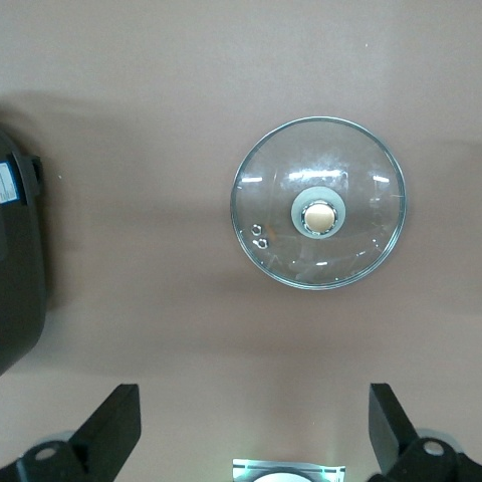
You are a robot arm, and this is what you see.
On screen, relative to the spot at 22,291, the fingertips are lower.
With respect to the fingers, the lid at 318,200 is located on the right.
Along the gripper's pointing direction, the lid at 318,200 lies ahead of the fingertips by 337 millimetres.
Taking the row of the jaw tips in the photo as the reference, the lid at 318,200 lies above it.
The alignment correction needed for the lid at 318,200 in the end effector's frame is 58 millimetres right and 90 millimetres up.
